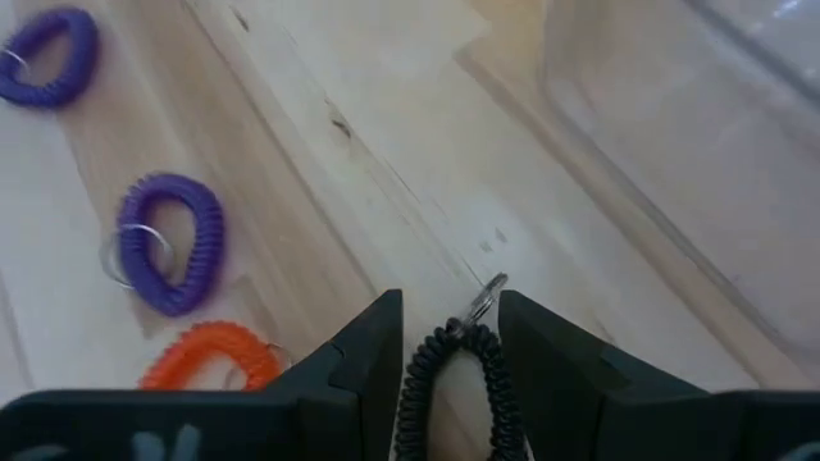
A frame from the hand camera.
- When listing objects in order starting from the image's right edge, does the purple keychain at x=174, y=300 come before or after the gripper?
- After.
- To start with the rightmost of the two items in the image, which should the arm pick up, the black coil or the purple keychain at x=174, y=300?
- The black coil.
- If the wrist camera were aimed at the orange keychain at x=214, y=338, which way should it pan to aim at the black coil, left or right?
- Right.
